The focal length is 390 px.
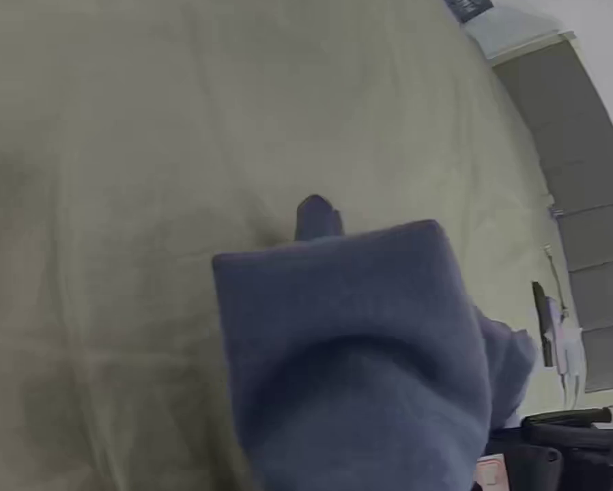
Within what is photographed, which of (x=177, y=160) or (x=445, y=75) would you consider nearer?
(x=177, y=160)

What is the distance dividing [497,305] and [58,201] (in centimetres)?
37.2

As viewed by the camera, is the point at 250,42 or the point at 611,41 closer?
the point at 250,42

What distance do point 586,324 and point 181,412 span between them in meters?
1.016

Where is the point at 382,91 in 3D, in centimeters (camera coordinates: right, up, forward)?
(5.0, 11.2, 26.6)

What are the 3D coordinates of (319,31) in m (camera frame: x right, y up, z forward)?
(0.003, 0.131, 0.219)

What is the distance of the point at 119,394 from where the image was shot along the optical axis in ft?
0.280

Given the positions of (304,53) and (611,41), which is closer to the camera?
(304,53)

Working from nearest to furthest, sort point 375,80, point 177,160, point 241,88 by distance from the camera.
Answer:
point 177,160
point 241,88
point 375,80

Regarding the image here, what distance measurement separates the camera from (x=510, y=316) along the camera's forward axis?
15.22 inches

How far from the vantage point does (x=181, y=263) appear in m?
0.112

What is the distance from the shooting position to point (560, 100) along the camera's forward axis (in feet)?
3.255

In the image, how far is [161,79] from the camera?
12.4 centimetres

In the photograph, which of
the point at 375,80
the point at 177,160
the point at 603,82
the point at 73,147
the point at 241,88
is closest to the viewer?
the point at 73,147

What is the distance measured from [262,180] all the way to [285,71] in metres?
0.069

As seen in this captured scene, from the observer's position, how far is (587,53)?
1.146 meters

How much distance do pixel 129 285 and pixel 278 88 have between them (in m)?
0.115

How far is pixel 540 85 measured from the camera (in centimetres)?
104.3

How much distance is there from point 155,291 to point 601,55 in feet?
5.733

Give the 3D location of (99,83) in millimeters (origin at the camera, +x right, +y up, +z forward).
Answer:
(-64, 53, 106)

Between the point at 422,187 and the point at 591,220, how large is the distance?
884 millimetres

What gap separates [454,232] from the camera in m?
0.301

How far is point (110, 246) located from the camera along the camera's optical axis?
0.097 meters
